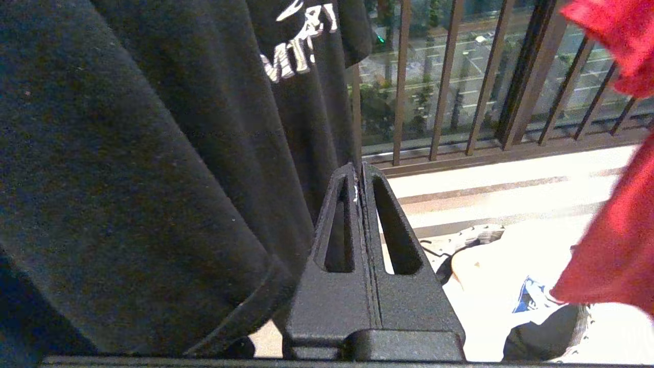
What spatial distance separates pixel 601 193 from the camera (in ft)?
3.878

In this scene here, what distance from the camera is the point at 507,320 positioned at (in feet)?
2.445

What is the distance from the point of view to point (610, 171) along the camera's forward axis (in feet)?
3.548

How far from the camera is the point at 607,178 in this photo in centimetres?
113.7
